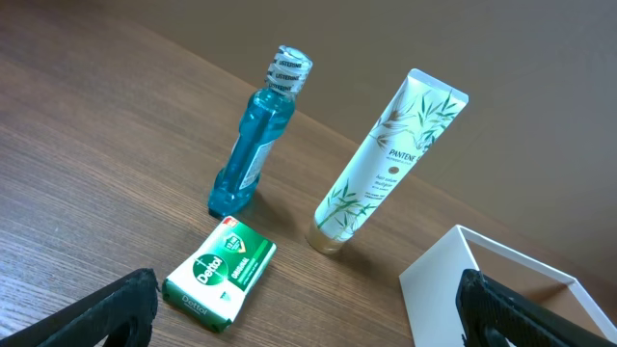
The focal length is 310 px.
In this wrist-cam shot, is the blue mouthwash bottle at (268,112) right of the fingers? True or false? False.
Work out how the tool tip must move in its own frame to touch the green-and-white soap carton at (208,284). 0.073 m to the left / 0.103 m down / 0.100 m forward.
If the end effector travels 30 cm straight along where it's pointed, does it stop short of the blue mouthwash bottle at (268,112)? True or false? False.
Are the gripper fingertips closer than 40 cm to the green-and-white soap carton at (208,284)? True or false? True.
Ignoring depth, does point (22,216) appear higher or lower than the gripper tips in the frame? Higher.
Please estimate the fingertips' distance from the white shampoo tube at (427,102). 0.218 m.
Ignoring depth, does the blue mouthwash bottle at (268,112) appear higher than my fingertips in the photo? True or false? True.
